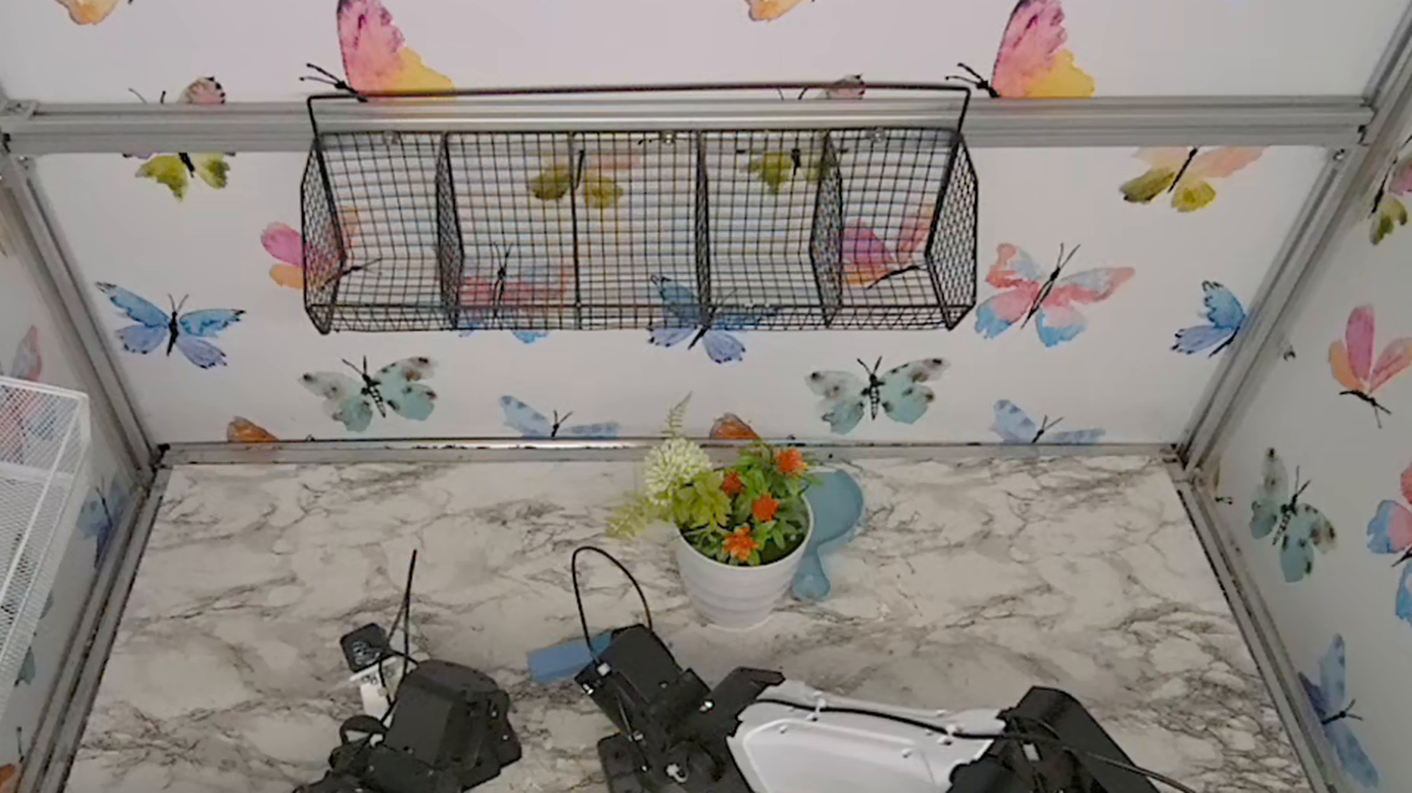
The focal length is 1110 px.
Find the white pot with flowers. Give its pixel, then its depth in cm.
(744, 518), 99.1 cm
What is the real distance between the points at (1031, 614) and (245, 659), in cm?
77.3
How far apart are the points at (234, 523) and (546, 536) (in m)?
0.332
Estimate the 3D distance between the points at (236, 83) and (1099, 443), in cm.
97.9
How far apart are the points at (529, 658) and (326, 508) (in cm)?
30.2
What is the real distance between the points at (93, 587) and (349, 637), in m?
0.506
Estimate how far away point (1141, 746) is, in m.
1.009
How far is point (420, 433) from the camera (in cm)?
126.6
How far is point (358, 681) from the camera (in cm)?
82.0
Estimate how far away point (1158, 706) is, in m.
1.032
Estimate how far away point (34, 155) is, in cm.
98.0
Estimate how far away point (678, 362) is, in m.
1.187
